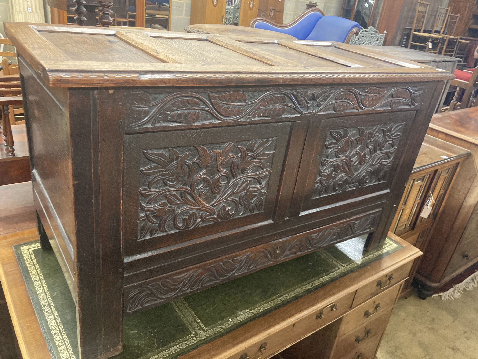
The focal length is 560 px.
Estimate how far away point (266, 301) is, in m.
1.805
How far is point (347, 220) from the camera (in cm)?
190.3
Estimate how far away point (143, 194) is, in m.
1.381
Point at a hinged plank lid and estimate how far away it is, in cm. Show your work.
Position in the image: (199, 59)
Opposite edges: (18, 49), (453, 76)
Apparent size = sqrt((453 - 18)**2 + (76 - 49)**2) = 436 px
Physical size ~ 115.0 cm
Depth = focal length * physical size / apparent size = 560 * 115.0 / 436 = 147.7 cm
